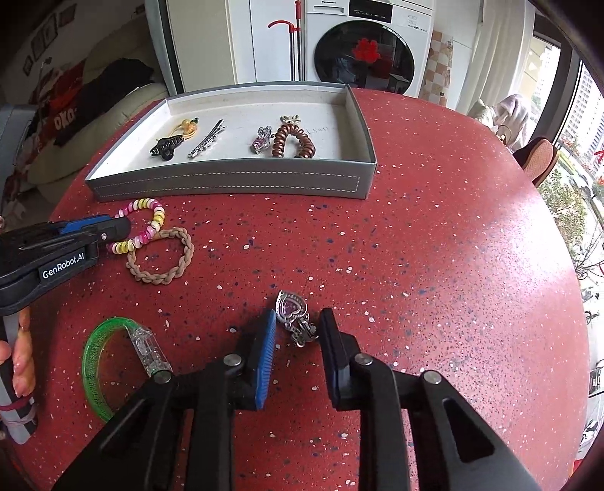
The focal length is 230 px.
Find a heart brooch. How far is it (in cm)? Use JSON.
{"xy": [291, 311], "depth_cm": 12.9}
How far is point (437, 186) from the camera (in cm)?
19.0
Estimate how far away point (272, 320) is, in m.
0.11
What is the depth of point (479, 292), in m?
0.13
